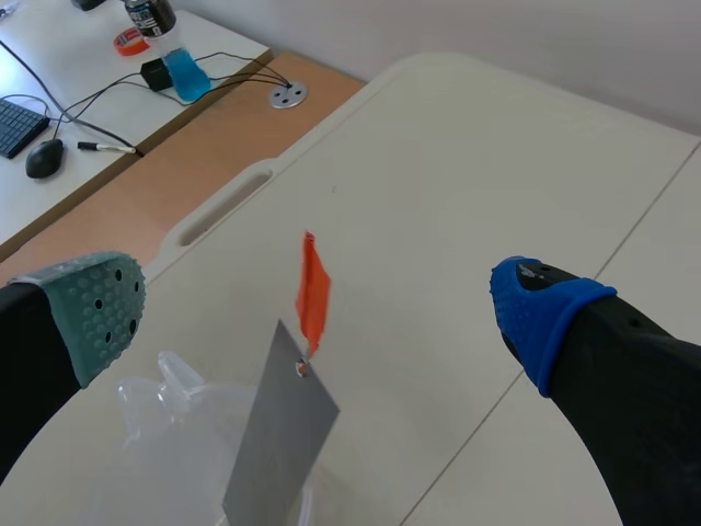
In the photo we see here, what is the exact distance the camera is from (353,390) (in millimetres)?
268

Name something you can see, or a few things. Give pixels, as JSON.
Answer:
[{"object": "orange handle", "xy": [312, 287]}]

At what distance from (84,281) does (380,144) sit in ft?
1.04

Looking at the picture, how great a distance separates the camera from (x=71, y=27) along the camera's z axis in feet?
3.64

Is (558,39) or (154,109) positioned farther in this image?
(154,109)

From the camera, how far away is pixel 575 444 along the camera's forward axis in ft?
0.75

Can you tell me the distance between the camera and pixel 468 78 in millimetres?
405

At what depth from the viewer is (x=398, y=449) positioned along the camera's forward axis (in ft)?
0.81

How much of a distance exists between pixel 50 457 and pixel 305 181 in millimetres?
270

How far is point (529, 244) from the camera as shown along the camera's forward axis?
298 millimetres

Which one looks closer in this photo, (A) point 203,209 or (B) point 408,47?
(A) point 203,209

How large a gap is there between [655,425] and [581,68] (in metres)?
0.53

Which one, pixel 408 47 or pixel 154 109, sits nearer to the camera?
pixel 408 47

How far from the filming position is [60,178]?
0.78 metres

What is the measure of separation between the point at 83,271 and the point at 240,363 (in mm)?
218

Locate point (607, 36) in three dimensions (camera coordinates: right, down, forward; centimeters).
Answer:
(26.0, -23.2, 43.8)

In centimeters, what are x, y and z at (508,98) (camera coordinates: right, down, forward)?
(13.5, -14.5, 38.0)

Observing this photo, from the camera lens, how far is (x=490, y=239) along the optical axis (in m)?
0.31
